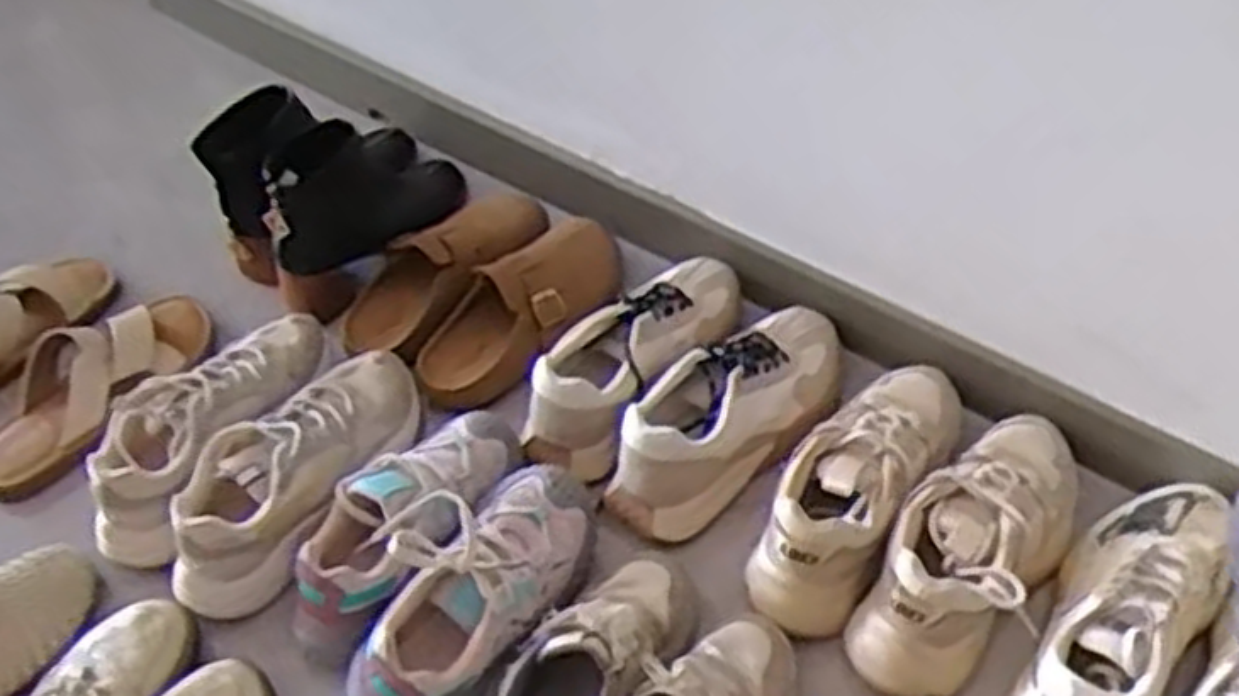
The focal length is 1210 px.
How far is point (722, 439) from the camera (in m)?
0.950
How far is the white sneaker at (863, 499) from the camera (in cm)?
92.9
